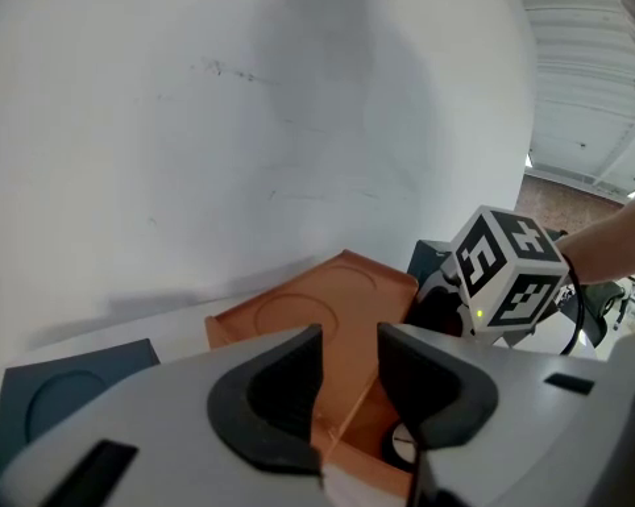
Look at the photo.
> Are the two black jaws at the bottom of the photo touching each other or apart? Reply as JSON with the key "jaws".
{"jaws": "apart"}
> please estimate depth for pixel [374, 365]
about 15.7 cm
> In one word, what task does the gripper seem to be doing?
Grasping
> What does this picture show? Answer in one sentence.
A wide-angle view past a gripper's black jaws shows an orange box-like object, a dark blue-grey object with a round outline, a cube with black-and-white markers, and a person's arm in front of a white wall.
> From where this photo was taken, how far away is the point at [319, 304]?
about 22.3 cm
